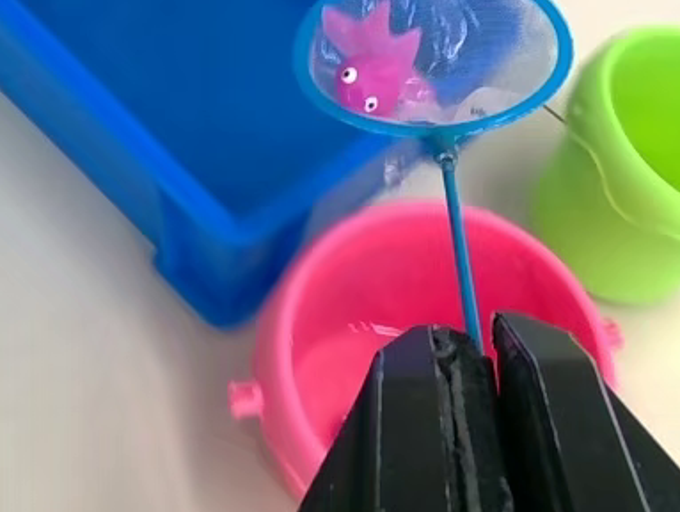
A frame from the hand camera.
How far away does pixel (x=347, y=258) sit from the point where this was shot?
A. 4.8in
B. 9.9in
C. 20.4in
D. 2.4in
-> B. 9.9in
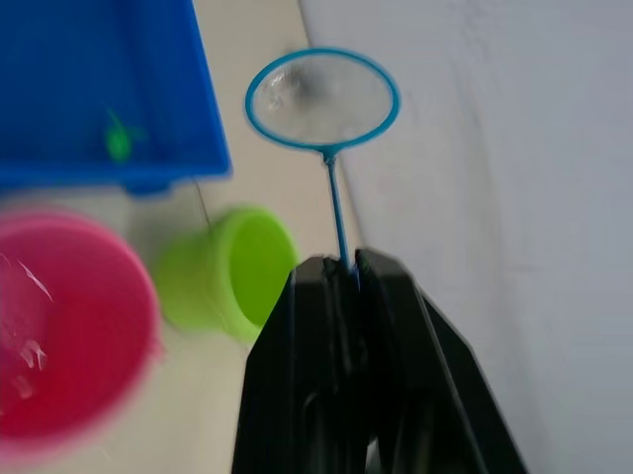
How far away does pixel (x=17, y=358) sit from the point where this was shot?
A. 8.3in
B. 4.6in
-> A. 8.3in
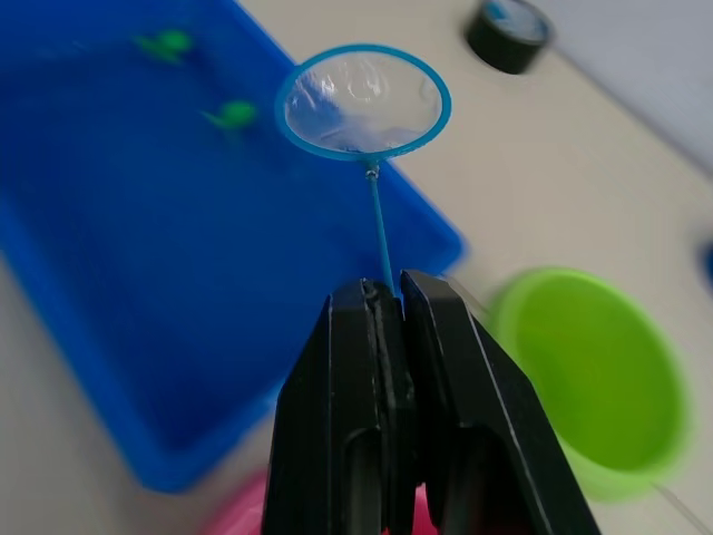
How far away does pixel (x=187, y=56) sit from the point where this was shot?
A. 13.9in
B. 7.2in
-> A. 13.9in
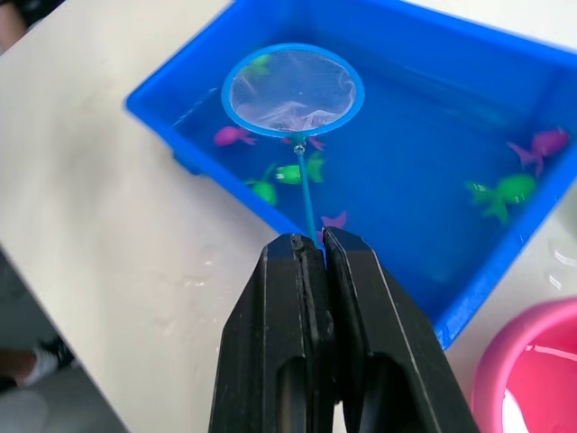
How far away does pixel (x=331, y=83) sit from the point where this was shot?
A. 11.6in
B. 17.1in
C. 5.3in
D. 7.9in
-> D. 7.9in
